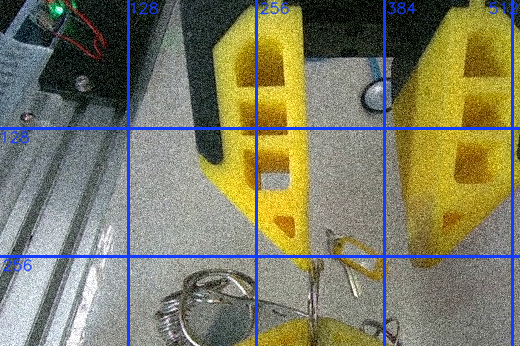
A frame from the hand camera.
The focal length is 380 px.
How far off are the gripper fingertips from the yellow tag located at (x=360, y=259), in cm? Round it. 22
